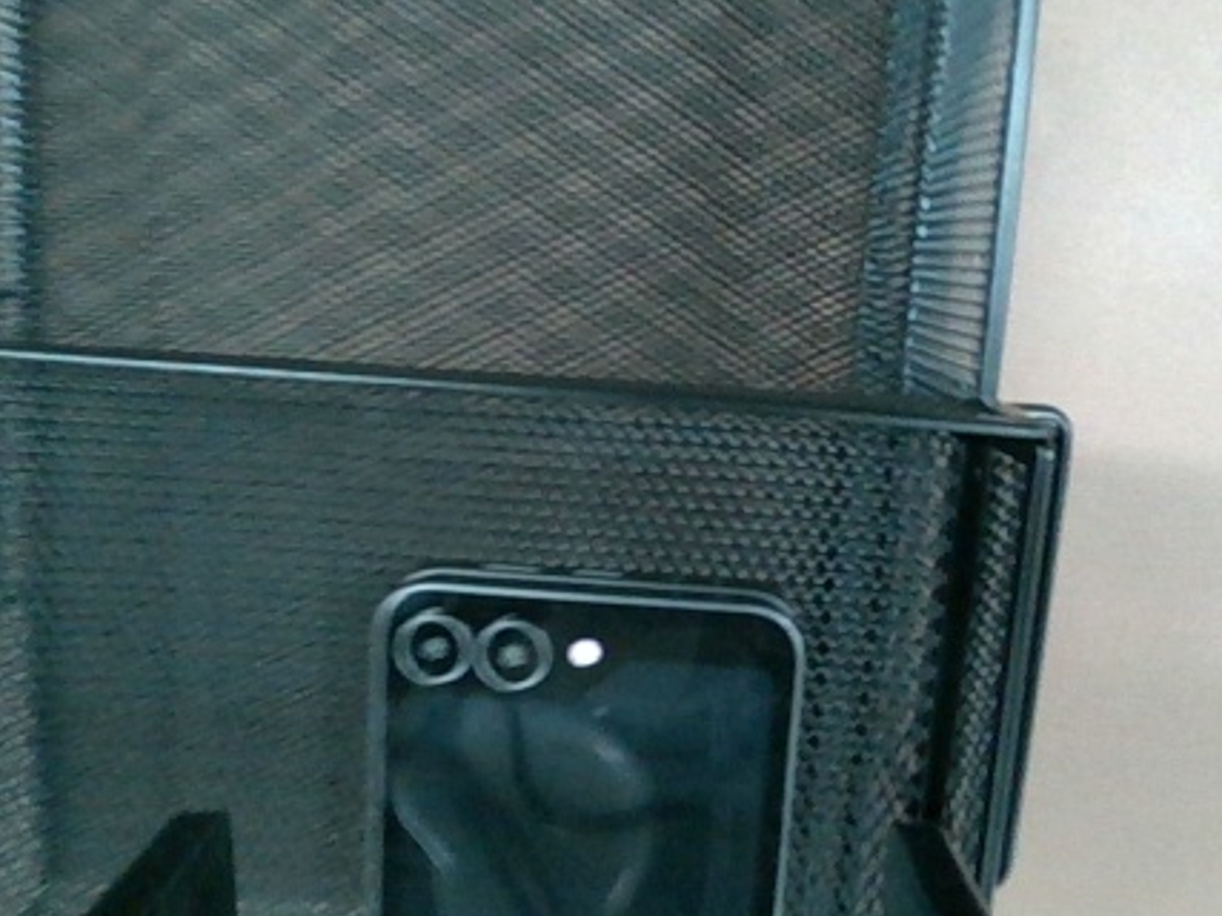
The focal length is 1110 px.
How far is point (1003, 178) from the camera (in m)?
0.186
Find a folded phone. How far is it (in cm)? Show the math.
Location: (585, 811)
Endpoints: (382, 791), (779, 827)
Span in pixels = √((779 - 382)² + (827 - 791)²) = 399 px
Real span ≈ 6.8 cm
Depth = focal length × real span / span in pixels = 1110 × 6.8 / 399 = 18.9 cm
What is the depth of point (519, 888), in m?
0.191
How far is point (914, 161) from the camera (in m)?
0.287
